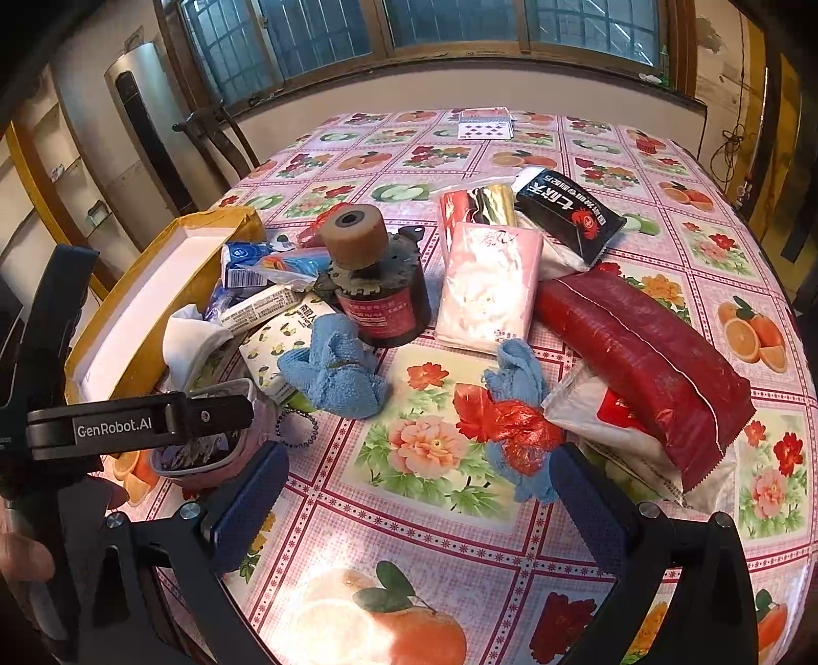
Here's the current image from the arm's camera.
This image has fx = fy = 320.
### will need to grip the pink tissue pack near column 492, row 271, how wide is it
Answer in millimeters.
Approximately 55 millimeters.

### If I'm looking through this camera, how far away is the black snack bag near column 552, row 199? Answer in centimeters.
Approximately 23.0 centimeters.

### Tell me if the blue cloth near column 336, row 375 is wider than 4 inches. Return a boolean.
False

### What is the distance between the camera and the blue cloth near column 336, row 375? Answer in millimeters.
Approximately 166 millimeters.

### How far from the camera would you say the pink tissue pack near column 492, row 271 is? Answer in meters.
Approximately 0.179 meters.

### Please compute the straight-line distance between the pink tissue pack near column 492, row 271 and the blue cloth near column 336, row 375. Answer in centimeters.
Approximately 10.8 centimeters.

